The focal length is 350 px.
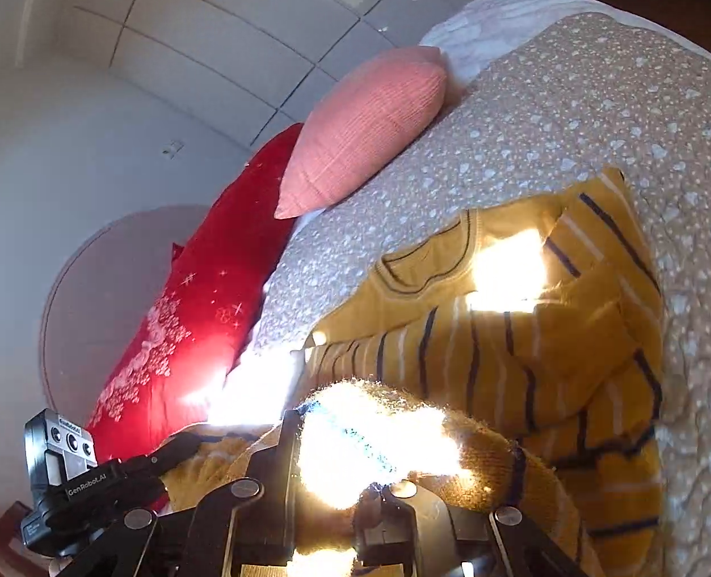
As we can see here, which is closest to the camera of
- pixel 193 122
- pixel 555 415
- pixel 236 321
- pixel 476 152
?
pixel 555 415

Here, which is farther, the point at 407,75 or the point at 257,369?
the point at 257,369

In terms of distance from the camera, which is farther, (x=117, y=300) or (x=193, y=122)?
(x=193, y=122)

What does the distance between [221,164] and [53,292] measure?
4.792ft

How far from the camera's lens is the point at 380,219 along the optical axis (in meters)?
0.510

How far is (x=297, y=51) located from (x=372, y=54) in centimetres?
45.7

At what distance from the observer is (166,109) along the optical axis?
210.1cm

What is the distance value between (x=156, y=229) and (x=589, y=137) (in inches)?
77.71

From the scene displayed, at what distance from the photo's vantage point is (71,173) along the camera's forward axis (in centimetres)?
144.8

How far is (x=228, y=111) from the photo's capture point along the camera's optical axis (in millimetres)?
2213

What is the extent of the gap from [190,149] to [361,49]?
52.30 inches

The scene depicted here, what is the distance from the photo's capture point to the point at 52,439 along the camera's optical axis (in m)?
0.189

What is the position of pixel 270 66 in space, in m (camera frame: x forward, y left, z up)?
(1.896, 0.497, 1.468)

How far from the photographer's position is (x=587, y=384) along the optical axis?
0.144 m

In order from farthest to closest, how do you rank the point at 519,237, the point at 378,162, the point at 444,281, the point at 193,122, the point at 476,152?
the point at 193,122, the point at 378,162, the point at 476,152, the point at 444,281, the point at 519,237

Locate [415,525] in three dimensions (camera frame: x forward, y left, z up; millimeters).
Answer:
(61, -14, -50)

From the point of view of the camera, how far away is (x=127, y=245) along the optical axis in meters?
1.561

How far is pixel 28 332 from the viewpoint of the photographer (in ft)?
3.459

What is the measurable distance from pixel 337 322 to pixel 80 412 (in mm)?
1433

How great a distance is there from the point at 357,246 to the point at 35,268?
1666 mm

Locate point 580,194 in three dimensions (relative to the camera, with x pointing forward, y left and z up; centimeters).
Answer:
(21.9, -17.1, 7.5)

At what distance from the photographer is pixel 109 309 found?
1378 mm

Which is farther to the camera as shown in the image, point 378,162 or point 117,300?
point 117,300
